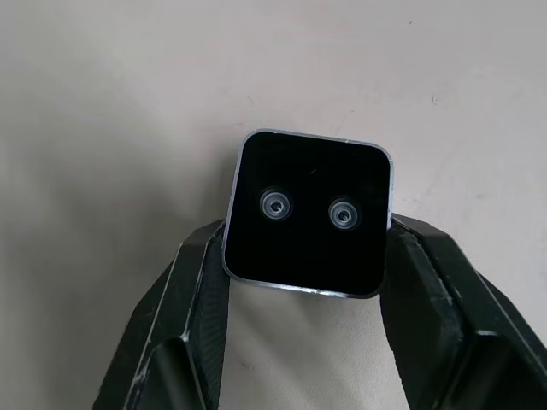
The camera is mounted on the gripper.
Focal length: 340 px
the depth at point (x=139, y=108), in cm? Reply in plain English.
Point (x=139, y=108) lies at roughly 12.5 cm from the camera.

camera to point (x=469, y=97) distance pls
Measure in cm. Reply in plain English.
Point (x=469, y=97) is at a depth of 13.3 cm.

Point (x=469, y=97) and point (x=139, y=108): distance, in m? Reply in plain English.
The segment joining point (x=469, y=97) and point (x=139, y=108) has a length of 0.128 m.

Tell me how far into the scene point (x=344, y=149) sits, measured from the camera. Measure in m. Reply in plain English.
In camera coordinates, point (x=344, y=149) has a depth of 0.095 m.

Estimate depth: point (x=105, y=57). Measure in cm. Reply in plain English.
Point (x=105, y=57) is at a depth of 13.1 cm.

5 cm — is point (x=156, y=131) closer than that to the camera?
no

